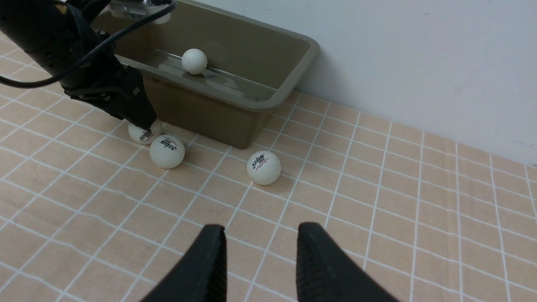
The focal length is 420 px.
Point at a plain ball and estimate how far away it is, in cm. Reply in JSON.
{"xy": [194, 60], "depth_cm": 64.5}
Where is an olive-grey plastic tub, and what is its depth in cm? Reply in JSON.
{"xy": [218, 103], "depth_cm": 48.7}
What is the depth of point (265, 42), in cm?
64.0
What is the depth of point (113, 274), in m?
0.38
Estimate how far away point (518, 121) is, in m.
0.58
